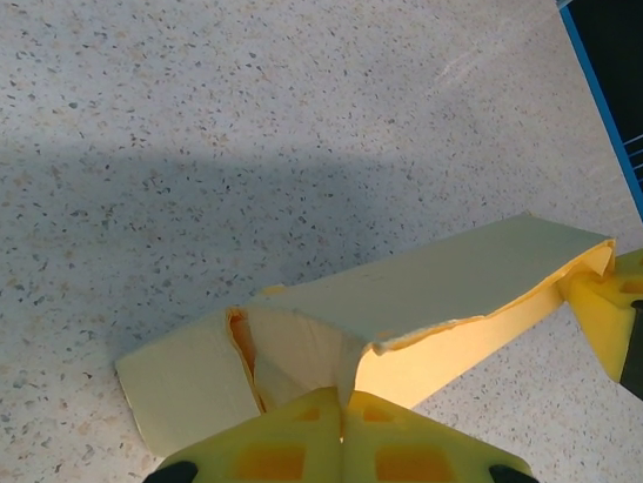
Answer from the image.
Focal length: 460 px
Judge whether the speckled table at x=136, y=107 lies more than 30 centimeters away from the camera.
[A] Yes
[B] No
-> B
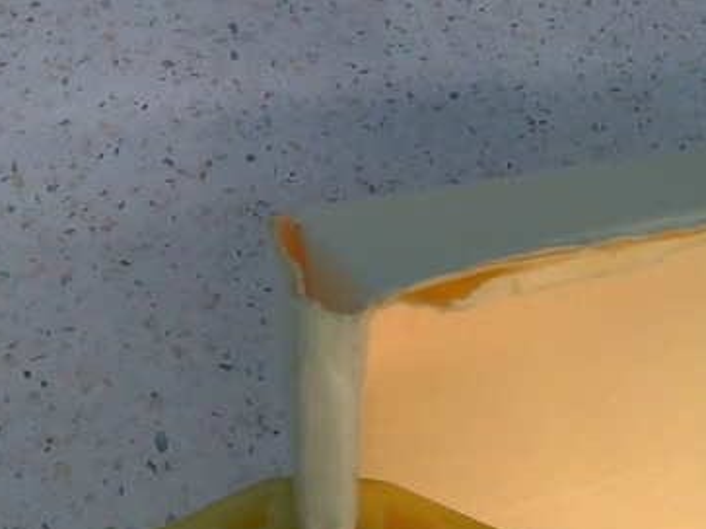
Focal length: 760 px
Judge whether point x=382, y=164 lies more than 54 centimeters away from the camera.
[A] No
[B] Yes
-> A
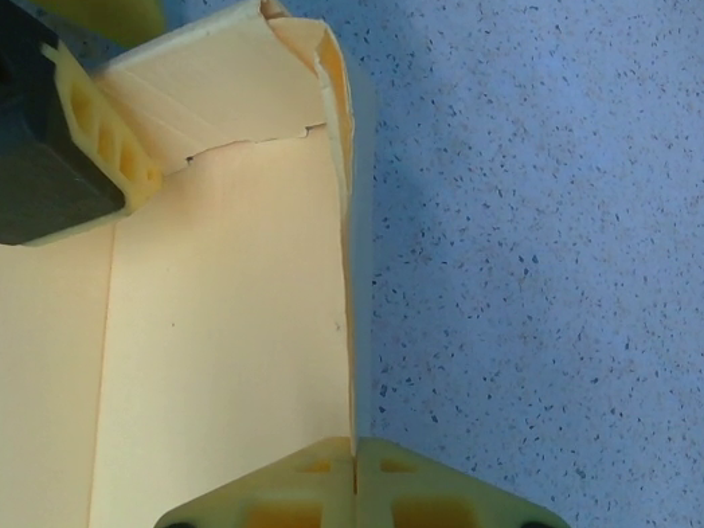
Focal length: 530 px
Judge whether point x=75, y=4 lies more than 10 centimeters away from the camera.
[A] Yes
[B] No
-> A
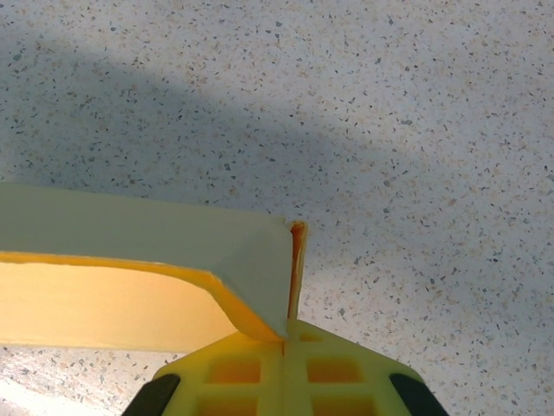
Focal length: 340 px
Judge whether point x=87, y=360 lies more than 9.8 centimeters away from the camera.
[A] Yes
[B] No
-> A
